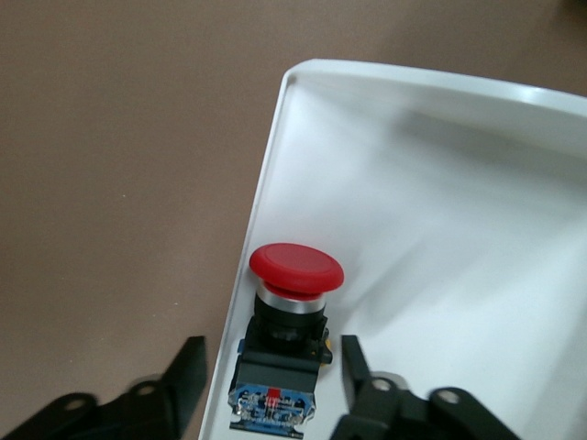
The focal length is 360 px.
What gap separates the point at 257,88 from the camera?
0.289 meters

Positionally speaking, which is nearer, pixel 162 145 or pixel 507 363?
pixel 507 363

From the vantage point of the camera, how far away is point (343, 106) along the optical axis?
0.516 feet

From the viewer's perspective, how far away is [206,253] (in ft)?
1.060

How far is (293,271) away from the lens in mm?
141

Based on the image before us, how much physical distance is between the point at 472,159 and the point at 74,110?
303 millimetres

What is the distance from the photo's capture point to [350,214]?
6.78 inches

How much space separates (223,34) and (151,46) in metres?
0.058

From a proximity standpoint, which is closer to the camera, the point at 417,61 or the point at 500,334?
the point at 500,334

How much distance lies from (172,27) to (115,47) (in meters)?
0.050

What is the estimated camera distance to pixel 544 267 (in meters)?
0.198

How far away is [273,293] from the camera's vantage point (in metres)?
0.144

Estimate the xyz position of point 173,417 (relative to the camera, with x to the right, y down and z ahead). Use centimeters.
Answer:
(-4.1, 6.6, 11.8)

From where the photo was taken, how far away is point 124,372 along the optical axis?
1.149ft

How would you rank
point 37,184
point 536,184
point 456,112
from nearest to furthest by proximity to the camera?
point 456,112
point 536,184
point 37,184

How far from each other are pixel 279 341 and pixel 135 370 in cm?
27.0

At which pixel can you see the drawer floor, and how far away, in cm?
(440, 229), 18.2 cm

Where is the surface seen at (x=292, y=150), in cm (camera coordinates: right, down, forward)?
(-0.2, -3.2, 16.2)
